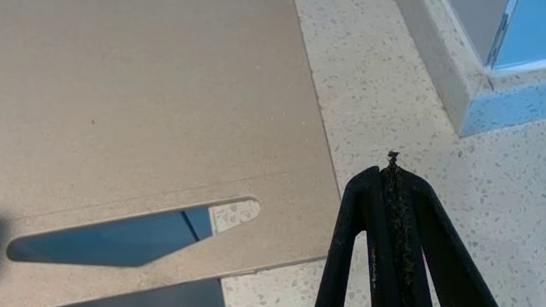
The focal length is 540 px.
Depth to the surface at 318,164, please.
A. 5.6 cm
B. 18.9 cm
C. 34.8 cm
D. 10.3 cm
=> C
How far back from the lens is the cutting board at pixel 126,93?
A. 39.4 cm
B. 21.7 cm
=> A
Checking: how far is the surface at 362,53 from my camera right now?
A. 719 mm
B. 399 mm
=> B
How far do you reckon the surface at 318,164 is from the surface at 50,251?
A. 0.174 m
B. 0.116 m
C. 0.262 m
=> A
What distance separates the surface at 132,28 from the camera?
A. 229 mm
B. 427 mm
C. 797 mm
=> B
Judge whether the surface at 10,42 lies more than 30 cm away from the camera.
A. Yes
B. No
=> A
